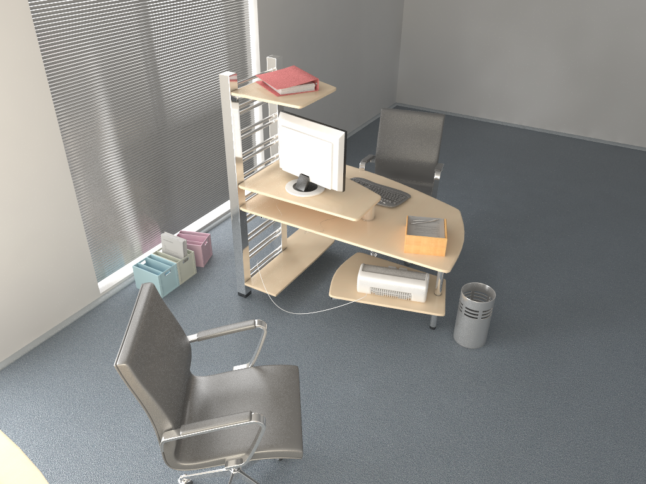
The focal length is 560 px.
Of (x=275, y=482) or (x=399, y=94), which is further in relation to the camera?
(x=399, y=94)

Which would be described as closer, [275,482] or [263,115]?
[275,482]

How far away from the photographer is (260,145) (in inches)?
143

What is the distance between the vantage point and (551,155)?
6.23m

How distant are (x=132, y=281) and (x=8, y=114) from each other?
1.51 metres

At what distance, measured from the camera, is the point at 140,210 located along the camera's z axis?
13.5 ft

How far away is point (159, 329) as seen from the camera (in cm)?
226

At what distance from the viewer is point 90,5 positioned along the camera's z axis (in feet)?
10.8

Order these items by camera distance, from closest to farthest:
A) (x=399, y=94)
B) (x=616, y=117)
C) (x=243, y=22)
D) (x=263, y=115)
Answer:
(x=243, y=22), (x=263, y=115), (x=616, y=117), (x=399, y=94)

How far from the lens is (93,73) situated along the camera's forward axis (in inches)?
136

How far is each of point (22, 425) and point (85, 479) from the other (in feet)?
1.83

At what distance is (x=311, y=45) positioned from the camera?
5.40m

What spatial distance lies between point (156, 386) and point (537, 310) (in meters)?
2.77

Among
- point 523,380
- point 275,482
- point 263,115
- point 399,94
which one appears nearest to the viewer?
point 275,482

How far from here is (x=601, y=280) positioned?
13.8 ft

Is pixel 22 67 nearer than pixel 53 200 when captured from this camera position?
Yes

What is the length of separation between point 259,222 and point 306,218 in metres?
1.50

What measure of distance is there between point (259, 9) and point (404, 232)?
2.44m

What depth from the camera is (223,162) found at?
15.8 feet

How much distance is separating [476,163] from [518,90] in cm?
146

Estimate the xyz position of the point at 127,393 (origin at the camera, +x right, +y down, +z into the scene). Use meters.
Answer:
(-1.11, 0.86, 3.19)

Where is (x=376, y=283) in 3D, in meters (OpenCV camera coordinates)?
(0.33, 0.26, 3.46)

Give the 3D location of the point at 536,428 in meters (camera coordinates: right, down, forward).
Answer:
(1.15, 1.01, 3.01)
